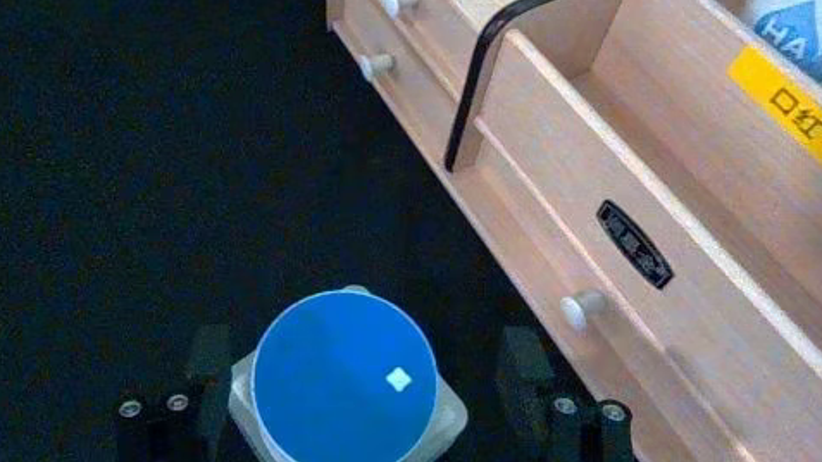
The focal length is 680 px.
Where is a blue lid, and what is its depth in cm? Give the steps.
Pixel: (343, 388)
Opposite edges: (261, 425), (426, 343)
Apparent size = √((426 - 261)² + (425 - 343)²) = 184 px
Real size ≈ 5.2 cm
Depth = focal length · real size / apparent size = 680 · 5.2 / 184 = 19.2 cm
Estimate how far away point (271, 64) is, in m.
0.34
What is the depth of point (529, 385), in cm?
14.4
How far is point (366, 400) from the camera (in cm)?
19.0
